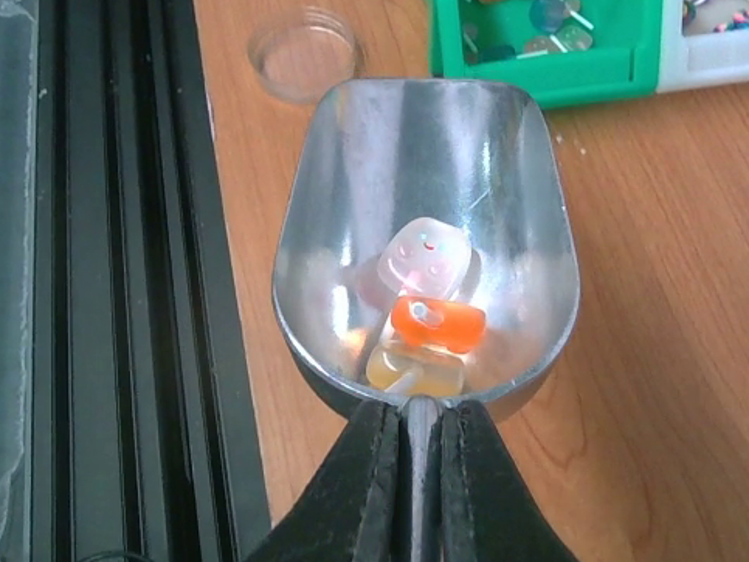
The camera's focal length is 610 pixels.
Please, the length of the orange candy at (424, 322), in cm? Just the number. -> 1.8
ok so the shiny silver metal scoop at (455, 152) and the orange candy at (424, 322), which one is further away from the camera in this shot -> shiny silver metal scoop
